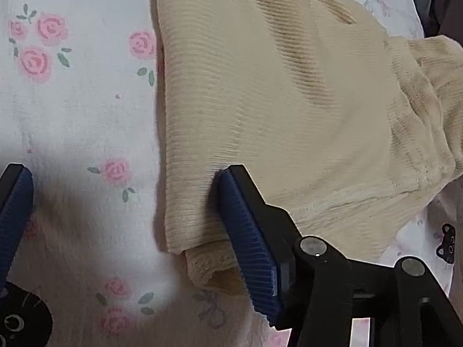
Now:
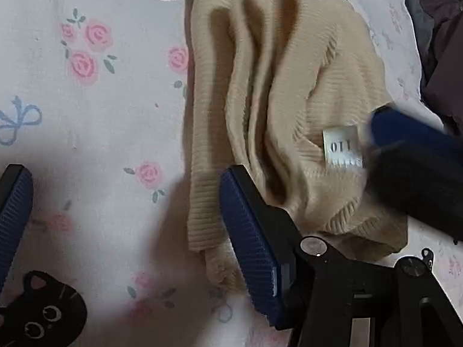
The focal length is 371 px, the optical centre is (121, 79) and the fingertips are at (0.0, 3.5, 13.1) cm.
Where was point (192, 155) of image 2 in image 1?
[167, 147]
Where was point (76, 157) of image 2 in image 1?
[33, 159]
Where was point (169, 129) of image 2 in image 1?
[136, 121]
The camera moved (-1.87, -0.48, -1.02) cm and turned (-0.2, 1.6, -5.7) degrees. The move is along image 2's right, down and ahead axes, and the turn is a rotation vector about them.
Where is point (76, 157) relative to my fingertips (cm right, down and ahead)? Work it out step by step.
Match in image 1: (33, 159)
Lens distortion: small
With the camera's turn undone = (33, 159) rotated by (0.2, -1.6, 5.7) degrees = (15, 149)
Parallax in x = 15 − 76 = -61 px
Pixels from centre = 15 − 121 = -106 px
Depth = (focal length × move right − pixels from centre × move ahead) / parallax = (371 × (-1.87) − (-106) × (-1.02)) / (-61) = (-693.77 − 108.12) / (-61) = -801.89 / (-61) = 13.1 cm
Right of the camera = (x − centre x) × depth / focal length = (76 − 121) × 13.1 / 371 = -1.6 cm
Down from the camera = (y − centre y) × depth / focal length = (157 − 79) × 13.1 / 371 = 2.8 cm
From the fingertips = (right, down, depth) − fingertips = (-1.6, 2.8, 13.1) − (0.0, 3.5, 13.1) = (-1.6, -0.7, 0.0) cm
Between the fingers? yes
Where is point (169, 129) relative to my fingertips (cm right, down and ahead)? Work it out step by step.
Match in image 1: (136, 121)
Lens distortion: small
With the camera's turn undone = (136, 121) rotated by (0.2, -1.6, 5.7) degrees = (121, 120)
Parallax in x = 121 − 169 = -48 px
Pixels from centre = 121 − 121 = 0 px
Depth = (focal length × move right − pixels from centre × move ahead) / parallax = (371 × (-1.87) − 0 × (-1.02)) / (-48) = (-693.77 − 0) / (-48) = -693.77 / (-48) = 14.5 cm
Right of the camera = (x − centre x) × depth / focal length = (169 − 121) × 14.5 / 371 = 1.9 cm
Down from the camera = (y − centre y) × depth / focal length = (129 − 79) × 14.5 / 371 = 2.0 cm
From the fingertips = (right, down, depth) − fingertips = (1.9, 2.0, 14.5) − (0.0, 3.5, 13.1) = (1.9, -1.5, 1.4) cm
Between the fingers? no
